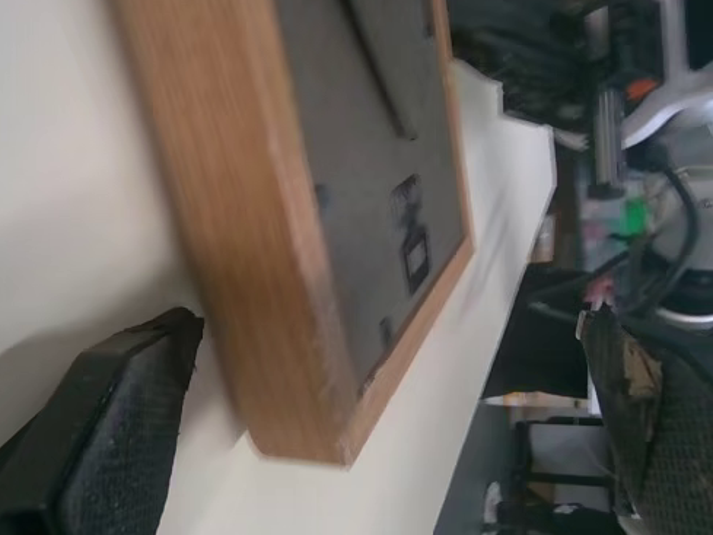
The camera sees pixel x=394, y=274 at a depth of 0.137 m.
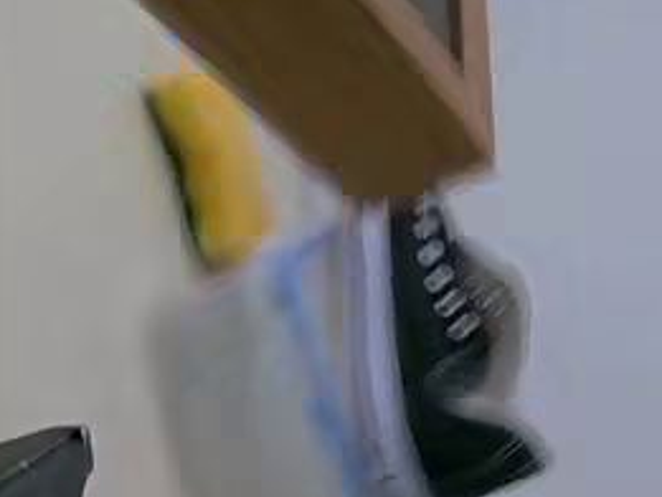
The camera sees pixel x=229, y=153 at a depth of 0.465 m.
